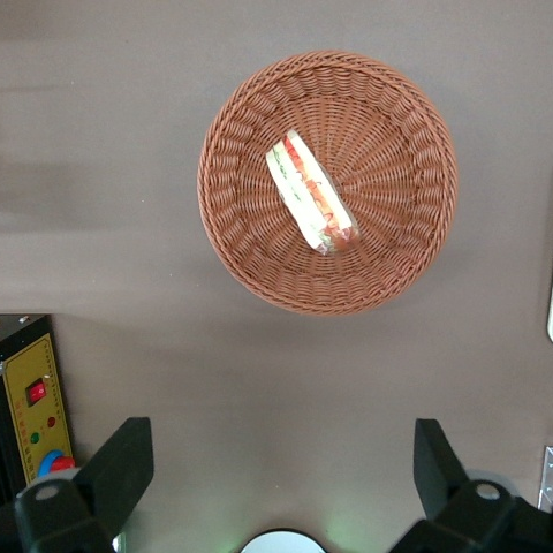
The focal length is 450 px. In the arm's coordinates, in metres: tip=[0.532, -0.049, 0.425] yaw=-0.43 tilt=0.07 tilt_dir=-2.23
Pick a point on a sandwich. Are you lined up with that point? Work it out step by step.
Sandwich: pixel (312, 194)
Spot straight below the gripper: (313, 247)
Offset right in the image ≈ 0.002 m
Offset up in the image ≈ 0.069 m
Image right, in the arm's axes = (cos(yaw), sin(yaw)) = (cos(-0.43), sin(-0.43)) = (0.909, -0.417)
Image up, in the arm's axes = (-sin(yaw), cos(yaw)) = (0.417, 0.909)
Move = offset right × image right + offset up × image up = 0.002 × (0.909, -0.417) + 0.069 × (0.417, 0.909) = (0.031, 0.062) m
Goal = tip + move = (0.532, -0.049) + (0.031, 0.062) = (0.563, 0.013) m
Distance to move = √(0.031² + 0.062²) = 0.069 m
Lined up (within 0.02 m)? 0.069 ≥ 0.02, so no
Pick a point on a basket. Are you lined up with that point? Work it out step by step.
Basket: pixel (409, 248)
Spot straight below the gripper: (313, 247)
Offset right in the image ≈ 0.118 m
Offset up in the image ≈ 0.000 m
Image right, in the arm's axes = (cos(yaw), sin(yaw)) = (cos(-0.43), sin(-0.43)) = (0.909, -0.417)
Image up, in the arm's axes = (-sin(yaw), cos(yaw)) = (0.417, 0.909)
Move = offset right × image right + offset up × image up = 0.118 × (0.909, -0.417) + 0.000 × (0.417, 0.909) = (0.107, -0.049) m
Goal = tip + move = (0.532, -0.049) + (0.107, -0.049) = (0.639, -0.098) m
Distance to move = √(0.107² + (-0.049)²) = 0.118 m
Lined up (within 0.02 m)? 0.118 ≥ 0.02, so no
